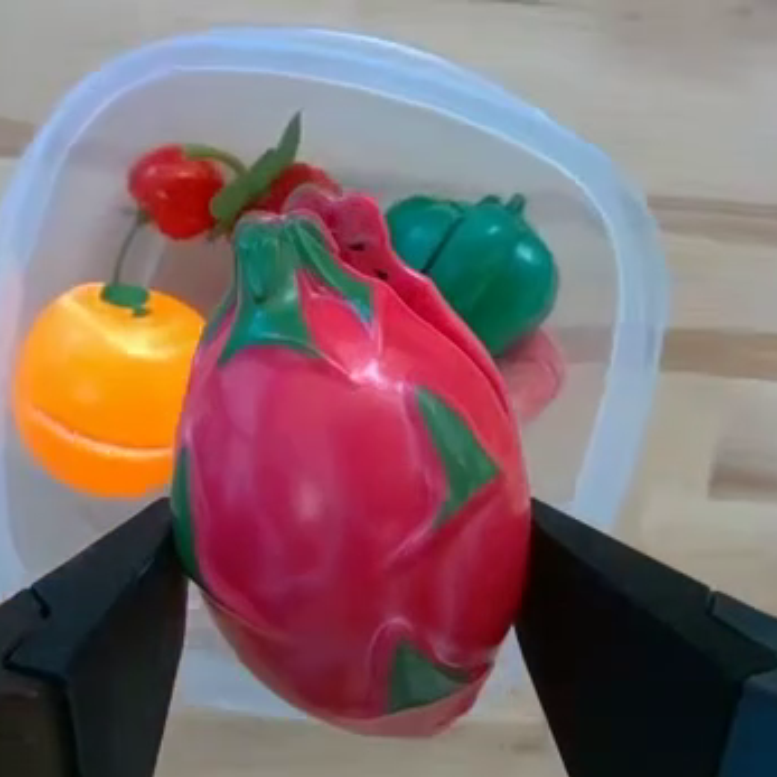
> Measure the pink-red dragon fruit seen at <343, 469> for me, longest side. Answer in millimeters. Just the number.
63
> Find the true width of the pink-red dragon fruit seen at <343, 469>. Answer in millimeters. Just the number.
44
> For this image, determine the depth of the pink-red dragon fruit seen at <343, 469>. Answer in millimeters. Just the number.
82
